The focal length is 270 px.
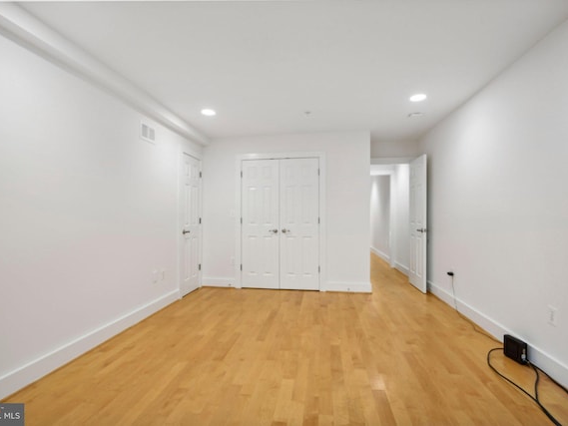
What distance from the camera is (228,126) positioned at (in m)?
4.09

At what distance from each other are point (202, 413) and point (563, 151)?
9.92ft

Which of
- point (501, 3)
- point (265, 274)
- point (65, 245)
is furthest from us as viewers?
point (265, 274)

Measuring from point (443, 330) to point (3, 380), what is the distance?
3.71 m

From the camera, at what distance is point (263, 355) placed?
236cm

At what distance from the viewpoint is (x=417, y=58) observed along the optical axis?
235 centimetres

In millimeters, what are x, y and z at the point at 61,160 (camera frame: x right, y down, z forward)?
(-1800, -427, 2134)

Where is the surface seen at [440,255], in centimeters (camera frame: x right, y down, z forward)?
(226, 62, 403)

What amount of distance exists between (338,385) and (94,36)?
3147mm

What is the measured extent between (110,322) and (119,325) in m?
0.13

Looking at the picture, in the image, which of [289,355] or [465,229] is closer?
[289,355]

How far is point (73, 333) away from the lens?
87.5 inches

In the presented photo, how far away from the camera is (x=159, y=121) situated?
11.3 ft

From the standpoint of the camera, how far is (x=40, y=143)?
1.97 meters

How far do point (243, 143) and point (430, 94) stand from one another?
2813mm

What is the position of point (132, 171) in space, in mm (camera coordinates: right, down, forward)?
(-1687, -465, 2961)

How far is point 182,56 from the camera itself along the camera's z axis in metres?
2.27

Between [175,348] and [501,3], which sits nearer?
[501,3]

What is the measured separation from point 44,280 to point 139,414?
1.22 meters

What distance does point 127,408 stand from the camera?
5.47 feet

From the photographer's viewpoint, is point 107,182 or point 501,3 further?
point 107,182

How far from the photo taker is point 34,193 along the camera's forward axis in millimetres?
1915

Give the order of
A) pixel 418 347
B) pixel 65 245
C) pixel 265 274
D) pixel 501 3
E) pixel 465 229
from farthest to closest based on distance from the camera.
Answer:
1. pixel 265 274
2. pixel 465 229
3. pixel 418 347
4. pixel 65 245
5. pixel 501 3
